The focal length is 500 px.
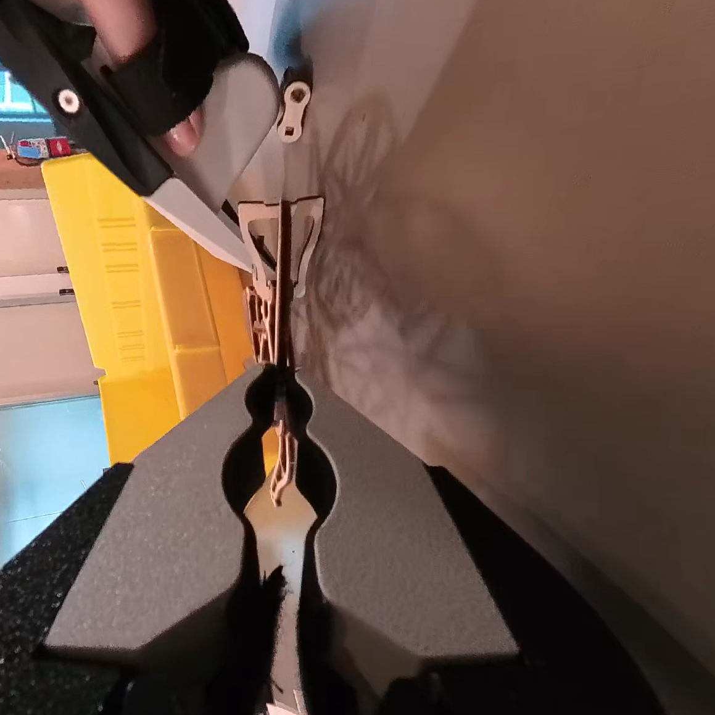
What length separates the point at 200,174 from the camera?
7.27 inches

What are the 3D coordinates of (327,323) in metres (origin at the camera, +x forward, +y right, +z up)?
(0.189, -0.013, 0.011)

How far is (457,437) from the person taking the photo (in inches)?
4.91

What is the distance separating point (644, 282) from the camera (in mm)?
83

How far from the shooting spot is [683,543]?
79 millimetres

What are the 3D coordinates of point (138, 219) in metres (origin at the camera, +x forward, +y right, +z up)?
(0.328, -0.150, 0.091)

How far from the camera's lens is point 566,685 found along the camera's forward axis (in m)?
0.061

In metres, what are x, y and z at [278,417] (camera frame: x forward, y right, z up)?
(0.144, -0.025, -0.018)

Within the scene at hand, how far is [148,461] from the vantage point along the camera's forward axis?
89mm

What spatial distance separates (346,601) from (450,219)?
0.284 feet

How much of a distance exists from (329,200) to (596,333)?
113mm

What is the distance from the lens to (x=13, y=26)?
136 mm

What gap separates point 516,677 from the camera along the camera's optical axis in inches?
2.41

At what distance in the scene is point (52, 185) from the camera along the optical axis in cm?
28.9
